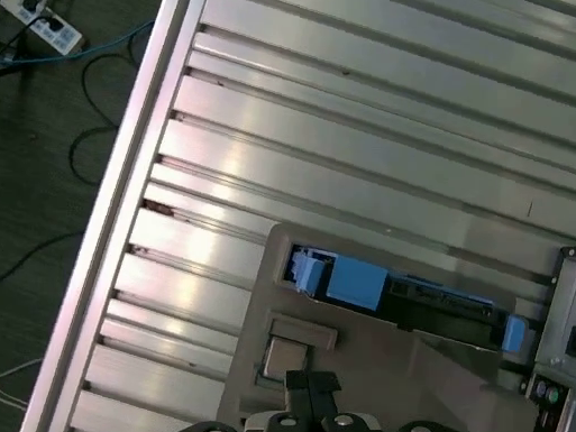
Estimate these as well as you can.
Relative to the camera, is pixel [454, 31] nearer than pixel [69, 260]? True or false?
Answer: true
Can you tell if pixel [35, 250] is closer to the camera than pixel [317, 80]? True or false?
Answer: false
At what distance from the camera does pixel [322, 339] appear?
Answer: 36.1 centimeters
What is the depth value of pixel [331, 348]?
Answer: 35.8 centimeters
